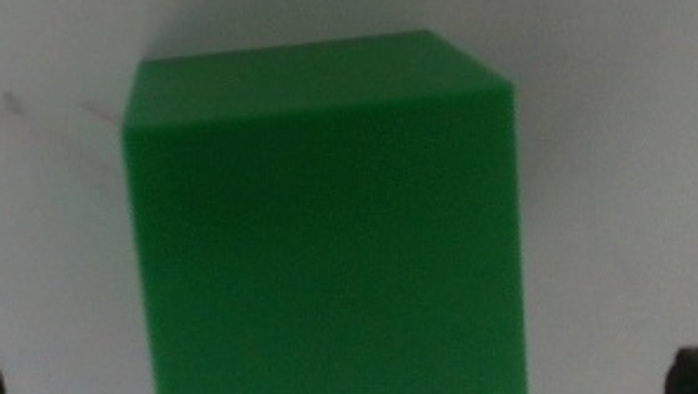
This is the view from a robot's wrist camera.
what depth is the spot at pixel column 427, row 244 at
About 13.5 cm

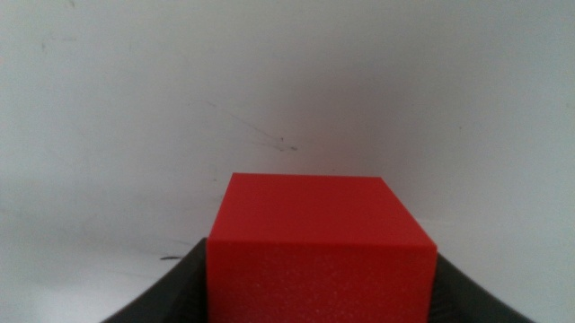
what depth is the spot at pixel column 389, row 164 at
About 15.7 cm

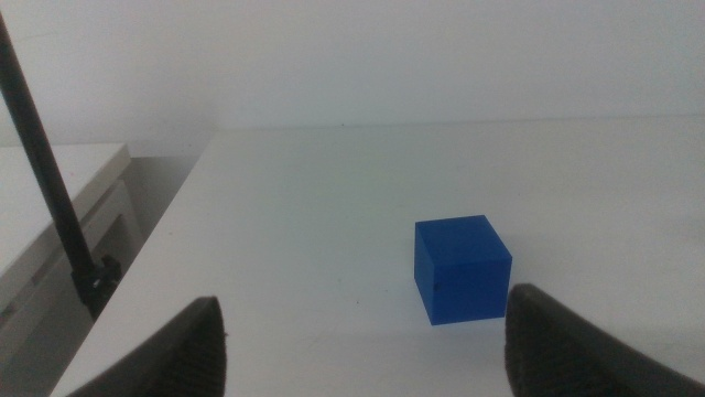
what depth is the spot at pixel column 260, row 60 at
About 60.6 cm

